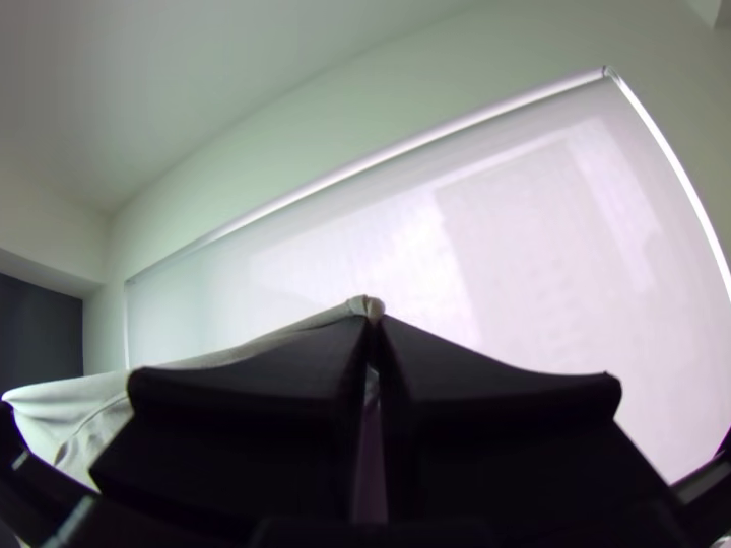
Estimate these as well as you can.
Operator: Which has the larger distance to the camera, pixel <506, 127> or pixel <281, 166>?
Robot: Pixel <281, 166>.
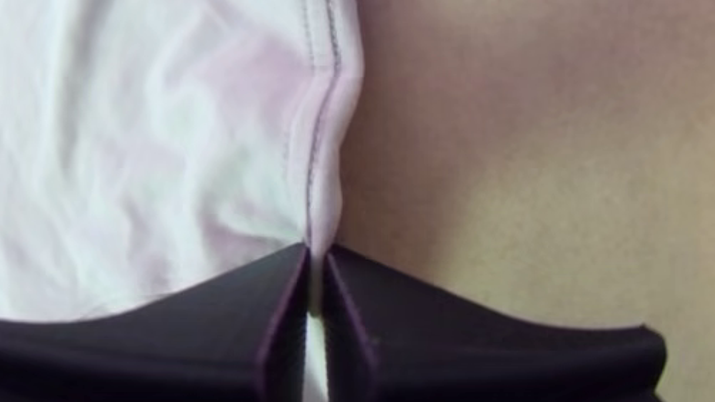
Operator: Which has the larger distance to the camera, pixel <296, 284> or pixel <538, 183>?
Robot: Pixel <538, 183>.
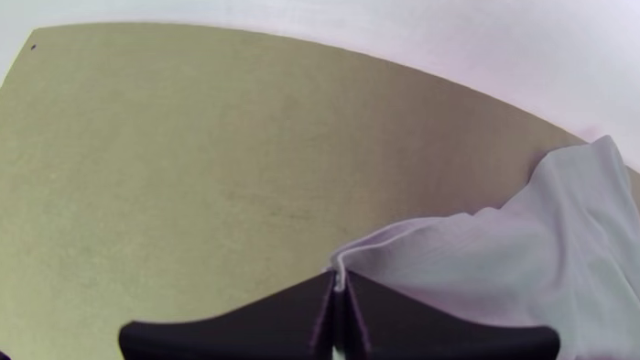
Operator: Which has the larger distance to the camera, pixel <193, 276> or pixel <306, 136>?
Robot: Pixel <306, 136>.
